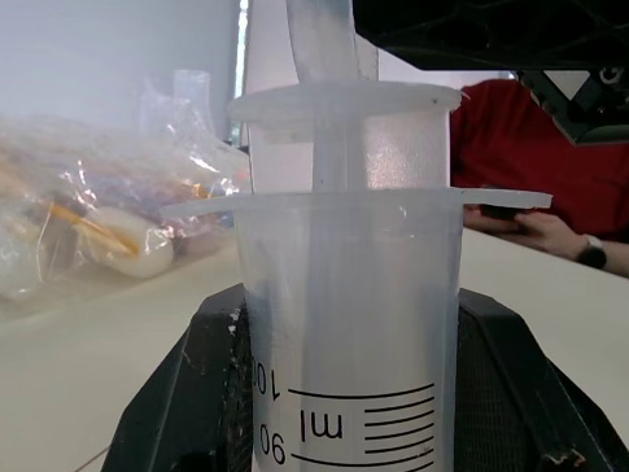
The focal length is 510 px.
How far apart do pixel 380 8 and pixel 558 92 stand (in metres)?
0.061

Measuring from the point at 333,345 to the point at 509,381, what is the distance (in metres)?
0.025

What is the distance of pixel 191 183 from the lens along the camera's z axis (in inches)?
17.38

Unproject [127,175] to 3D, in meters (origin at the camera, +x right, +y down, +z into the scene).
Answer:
(-0.159, -0.051, 0.429)

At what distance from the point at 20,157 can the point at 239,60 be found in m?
0.641

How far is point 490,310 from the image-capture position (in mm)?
81

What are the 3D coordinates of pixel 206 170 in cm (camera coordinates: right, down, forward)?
(-10.3, -6.2, 48.4)

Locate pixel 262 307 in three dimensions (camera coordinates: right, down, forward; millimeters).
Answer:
(-8, 12, 81)

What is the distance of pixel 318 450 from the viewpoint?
7.7cm

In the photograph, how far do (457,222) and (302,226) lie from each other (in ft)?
0.080

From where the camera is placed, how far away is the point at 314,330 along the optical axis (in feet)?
0.251

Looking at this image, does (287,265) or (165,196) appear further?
(165,196)

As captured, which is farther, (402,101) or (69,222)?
(69,222)

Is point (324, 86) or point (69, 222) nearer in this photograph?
point (324, 86)

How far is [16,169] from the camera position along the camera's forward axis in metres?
0.405

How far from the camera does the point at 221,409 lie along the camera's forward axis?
63mm

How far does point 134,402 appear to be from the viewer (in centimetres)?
6.5

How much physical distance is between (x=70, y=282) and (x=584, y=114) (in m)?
0.361

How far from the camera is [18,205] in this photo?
365 millimetres

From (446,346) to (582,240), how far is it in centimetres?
93.7

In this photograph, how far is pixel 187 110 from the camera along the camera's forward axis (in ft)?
1.827
